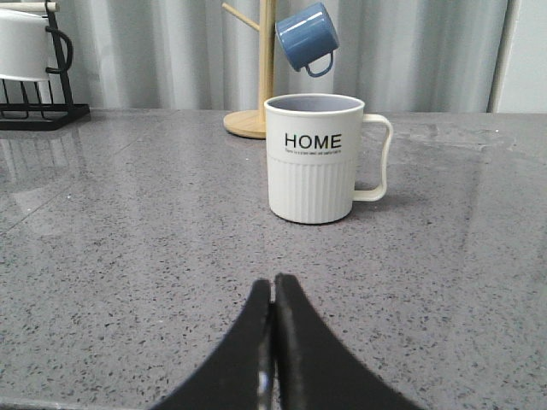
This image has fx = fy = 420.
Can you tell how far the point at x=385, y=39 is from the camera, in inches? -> In camera coordinates, the point at x=385, y=39 has a depth of 28.4 in.
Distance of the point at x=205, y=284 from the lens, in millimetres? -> Measured from the camera, the point at x=205, y=284 is 271 mm away.
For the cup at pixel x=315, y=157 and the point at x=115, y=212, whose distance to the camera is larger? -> Given the cup at pixel x=315, y=157 and the point at x=115, y=212, the farther one from the lens is the point at x=115, y=212.
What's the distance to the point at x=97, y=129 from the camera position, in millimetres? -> From the viewpoint of this photo, the point at x=97, y=129 is 637 mm away.
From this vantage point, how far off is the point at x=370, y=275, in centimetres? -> Along the camera's viewing axis, the point at x=370, y=275 is 27.9 cm out.
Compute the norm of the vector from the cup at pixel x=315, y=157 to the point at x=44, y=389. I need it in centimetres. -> The distance from the cup at pixel x=315, y=157 to the point at x=44, y=389 is 22.0 cm.
